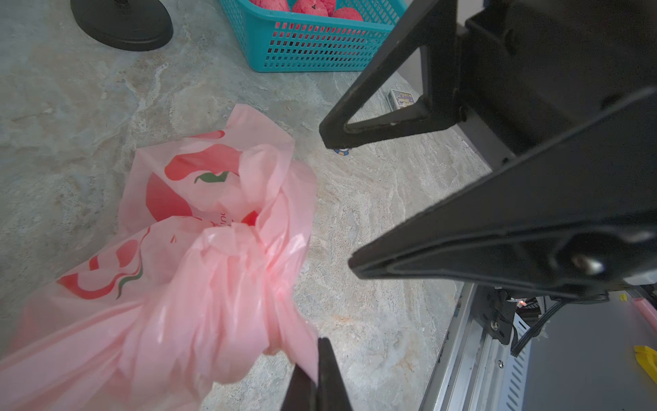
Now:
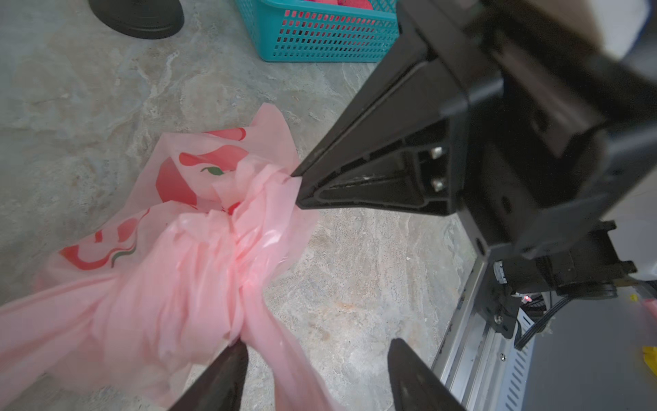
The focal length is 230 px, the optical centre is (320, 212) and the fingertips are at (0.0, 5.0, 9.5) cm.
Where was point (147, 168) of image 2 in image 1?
[131, 184]
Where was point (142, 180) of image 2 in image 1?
[129, 197]
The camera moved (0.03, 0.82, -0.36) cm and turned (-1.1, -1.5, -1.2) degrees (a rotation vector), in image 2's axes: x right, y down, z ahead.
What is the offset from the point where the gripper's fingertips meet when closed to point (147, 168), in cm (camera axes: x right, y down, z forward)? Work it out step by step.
In image 1: (131, 184)
Lens distortion: small
Corrected for the turn = (131, 184) rotated by (1.1, 1.5, 1.2) degrees = (141, 176)
Shift in y = 176 - 168 = 8 px, too small to triangulate
Depth ~ 24.4 cm
Right of the camera ~ -18.4 cm
Down from the camera ~ -4.5 cm
Offset = (right, down, depth) - fingertips = (-18.4, -4.5, 24.4) - (0.0, 5.0, 9.5) = (-18.4, -9.5, 14.9) cm
Would closing now pinch that exact spot? no
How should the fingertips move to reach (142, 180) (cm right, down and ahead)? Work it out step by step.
In image 1: (129, 197)
Lens distortion: small
Corrected for the turn = (129, 197) rotated by (1.1, 1.5, 1.2) degrees = (139, 189)
Shift in y = 189 - 180 = 9 px, too small to triangulate
Depth ~ 23.9 cm
Right of the camera = (x - centre x) * depth / focal length = (142 - 320) * 23.9 / 230 = -18.5 cm
Down from the camera = (y - centre y) * depth / focal length = (180 - 212) * 23.9 / 230 = -3.3 cm
Offset = (right, down, depth) - fingertips = (-18.5, -3.3, 23.9) - (0.0, 5.0, 9.5) = (-18.5, -8.3, 14.4) cm
Would closing now pinch that exact spot? no
